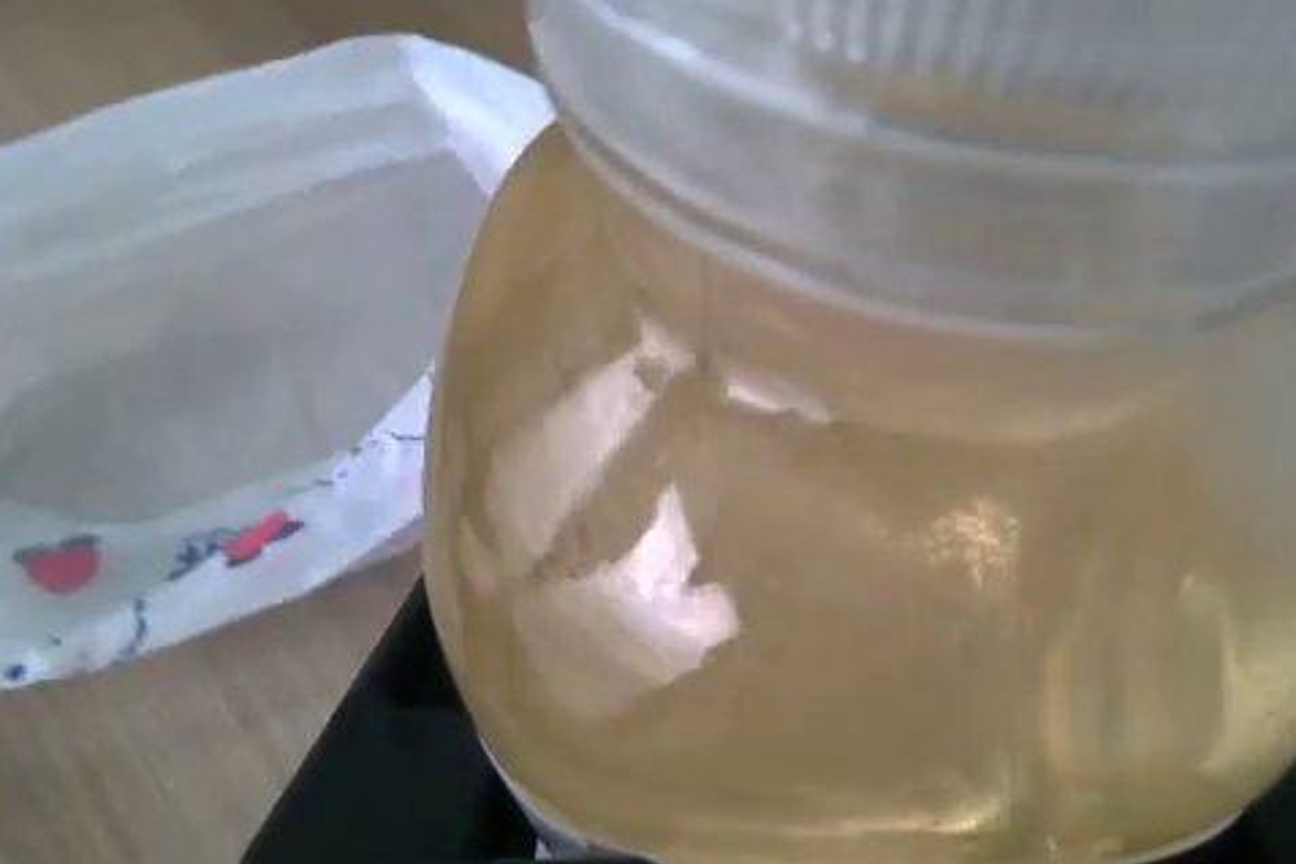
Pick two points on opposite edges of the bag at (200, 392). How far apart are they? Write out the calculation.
Actual size ≈ 20.4 cm
Edges: (122, 105), (258, 606)
Size in pixels = √((258 - 122)² + (606 - 105)²) = 519 px
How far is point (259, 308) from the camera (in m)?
0.43
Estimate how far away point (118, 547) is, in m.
0.37
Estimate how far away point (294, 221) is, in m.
0.42
